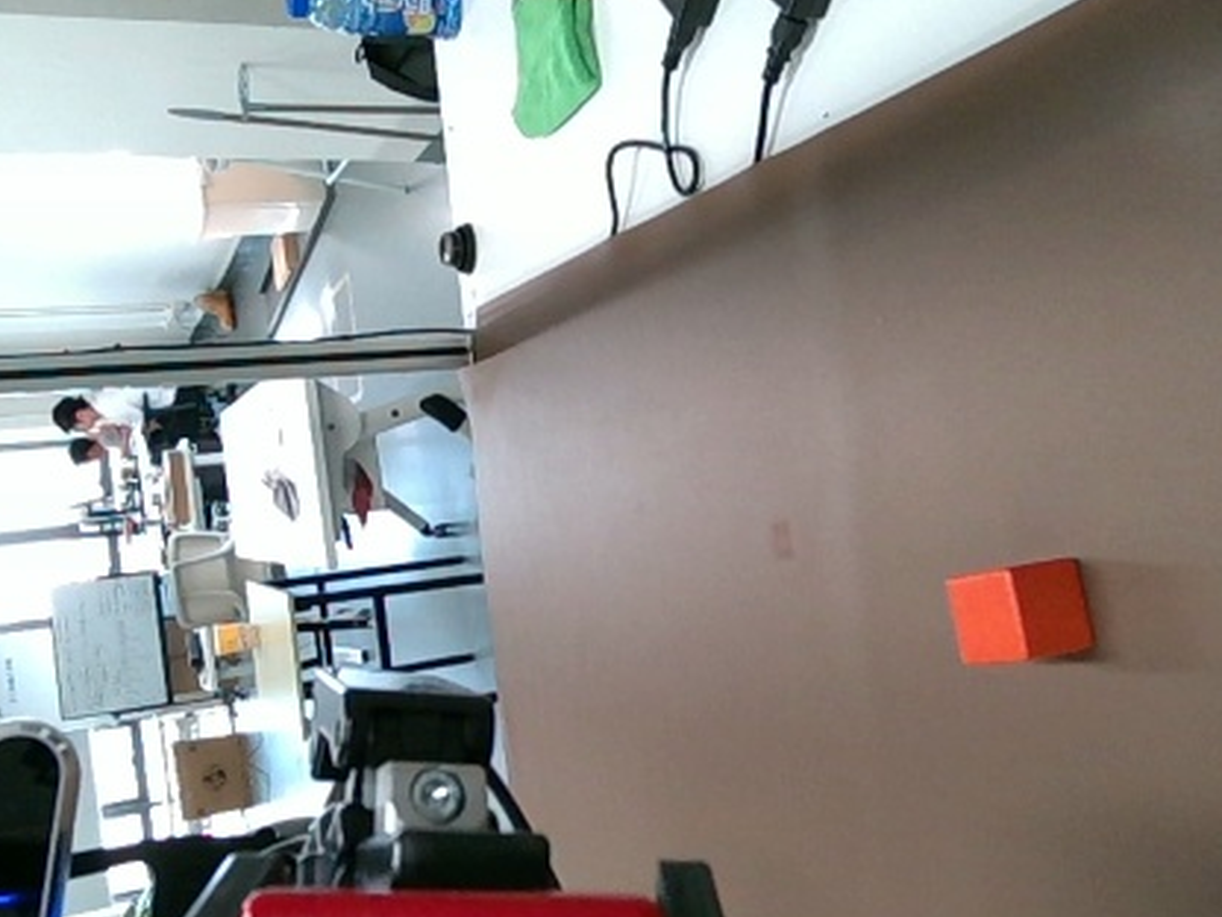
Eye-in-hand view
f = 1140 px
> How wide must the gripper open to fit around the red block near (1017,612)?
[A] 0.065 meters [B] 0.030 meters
A
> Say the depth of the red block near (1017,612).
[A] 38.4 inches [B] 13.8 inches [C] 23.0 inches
C
